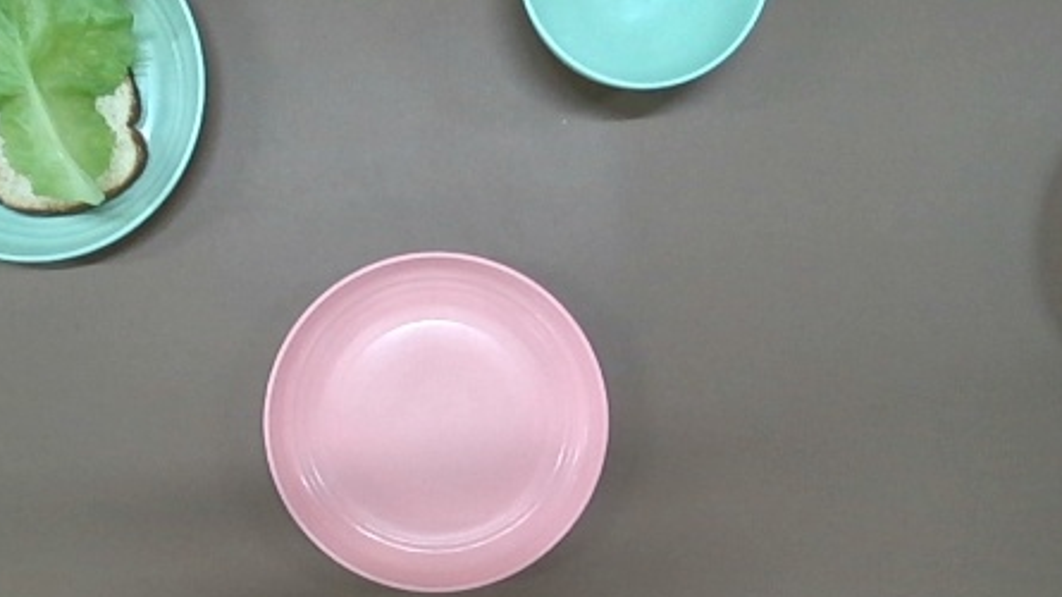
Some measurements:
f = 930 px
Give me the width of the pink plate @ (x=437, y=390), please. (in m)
The real width of the pink plate @ (x=437, y=390) is roughly 0.197 metres.
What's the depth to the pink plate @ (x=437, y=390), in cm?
Looking through the camera, the pink plate @ (x=437, y=390) is about 55.3 centimetres away.
